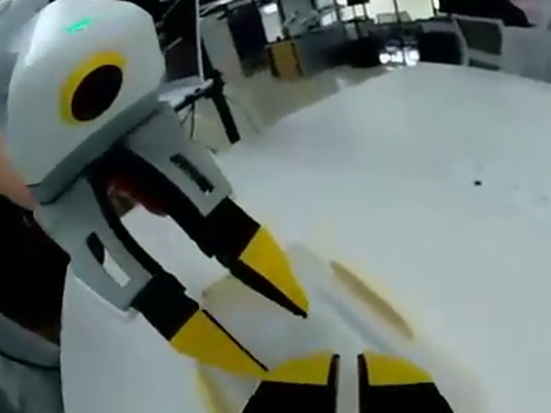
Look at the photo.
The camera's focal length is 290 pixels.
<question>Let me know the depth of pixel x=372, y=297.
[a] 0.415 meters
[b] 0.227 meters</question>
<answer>b</answer>
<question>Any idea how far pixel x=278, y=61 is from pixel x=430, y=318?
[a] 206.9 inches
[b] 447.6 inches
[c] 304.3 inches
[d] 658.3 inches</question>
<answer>a</answer>
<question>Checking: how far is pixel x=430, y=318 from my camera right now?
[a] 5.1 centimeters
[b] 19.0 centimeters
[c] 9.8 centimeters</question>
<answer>b</answer>
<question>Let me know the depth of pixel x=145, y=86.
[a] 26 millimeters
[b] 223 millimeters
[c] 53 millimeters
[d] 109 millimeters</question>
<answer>d</answer>
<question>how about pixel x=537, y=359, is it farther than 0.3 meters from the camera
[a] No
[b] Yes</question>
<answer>a</answer>
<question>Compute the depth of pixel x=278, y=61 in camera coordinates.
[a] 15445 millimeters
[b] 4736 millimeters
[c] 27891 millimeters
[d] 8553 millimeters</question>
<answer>b</answer>
